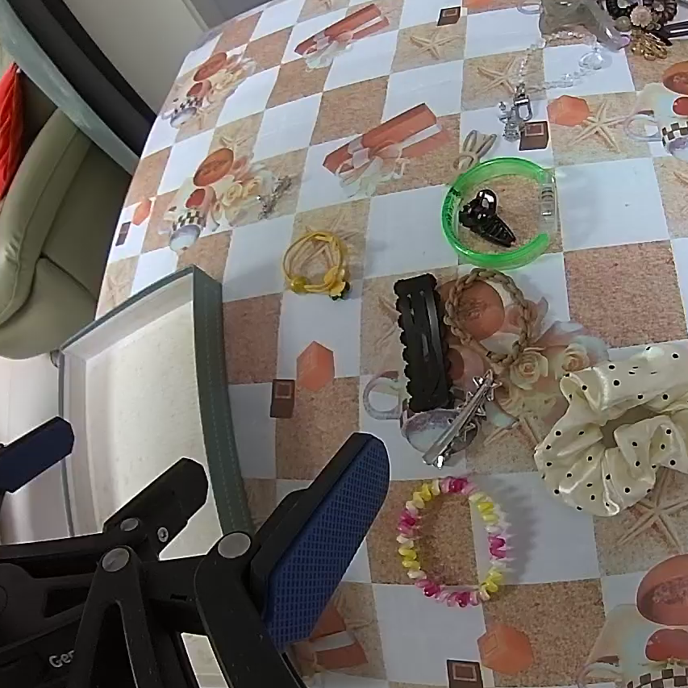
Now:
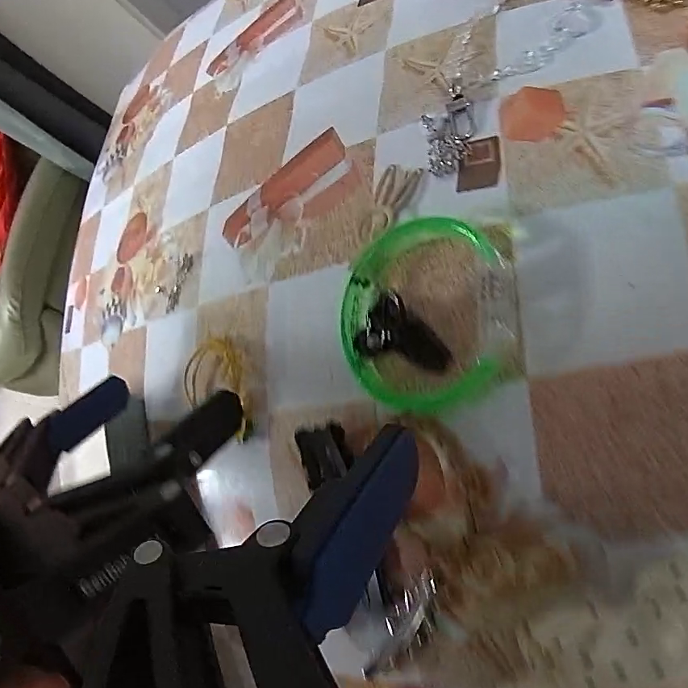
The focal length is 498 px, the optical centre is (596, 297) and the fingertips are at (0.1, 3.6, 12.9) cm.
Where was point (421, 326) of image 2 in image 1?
[498, 219]
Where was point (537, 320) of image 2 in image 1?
[569, 221]
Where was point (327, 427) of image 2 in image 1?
[425, 276]
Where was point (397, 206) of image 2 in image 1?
[479, 153]
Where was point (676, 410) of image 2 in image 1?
[652, 272]
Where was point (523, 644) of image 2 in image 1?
[551, 420]
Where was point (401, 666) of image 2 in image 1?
[450, 457]
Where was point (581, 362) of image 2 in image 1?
[595, 244]
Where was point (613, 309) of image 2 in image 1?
[615, 217]
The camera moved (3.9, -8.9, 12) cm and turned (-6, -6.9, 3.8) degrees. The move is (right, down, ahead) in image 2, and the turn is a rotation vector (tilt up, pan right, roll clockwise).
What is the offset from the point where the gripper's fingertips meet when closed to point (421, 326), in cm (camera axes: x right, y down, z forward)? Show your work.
In image 1: (498, 219)
Lens distortion: small
Corrected for the turn = (498, 219) rotated by (6, 6.9, -3.8) degrees = (551, 171)
Disparity in y = 171 − 326 = -155 px
Pixels from centre = 171 − 297 = -126 px
Depth = (focal length × move down − pixels from centre × move ahead) ÷ disparity = (498 × (-8.9) − (-126) × 12) ÷ (-155) = (-4432.2 − (-1512)) ÷ (-155) = -2920.2 ÷ (-155) = 18.8 cm
Right of the camera ≈ -6.9 cm
Down from the camera ≈ 1.1 cm
Offset = (right, down, depth) − fingertips = (-6.9, 1.1, 18.8) − (0.1, 3.6, 12.9) = (-7.0, -2.5, 5.9) cm
Between the fingers? no
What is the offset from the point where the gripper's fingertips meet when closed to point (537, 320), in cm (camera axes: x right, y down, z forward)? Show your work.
In image 1: (569, 221)
Lens distortion: small
Corrected for the turn = (569, 221) rotated by (6, 6.9, -3.8) degrees = (622, 167)
Disparity in y = 167 − 320 = -153 px
Pixels from centre = 167 − 297 = -130 px
Depth = (focal length × move down − pixels from centre × move ahead) ÷ disparity = (498 × (-8.9) − (-130) × 12) ÷ (-153) = (-4432.2 − (-1560)) ÷ (-153) = -2872.2 ÷ (-153) = 18.8 cm
Right of the camera = (x − centre x) × depth ÷ focal length = (537 − 596) × 18.8 ÷ 498 = -2.2 cm
Down from the camera = (y − centre y) × depth ÷ focal length = (320 − 297) × 18.8 ÷ 498 = 0.9 cm
Offset = (right, down, depth) − fingertips = (-2.2, 0.9, 18.8) − (0.1, 3.6, 12.9) = (-2.3, -2.7, 5.9) cm
Between the fingers? no
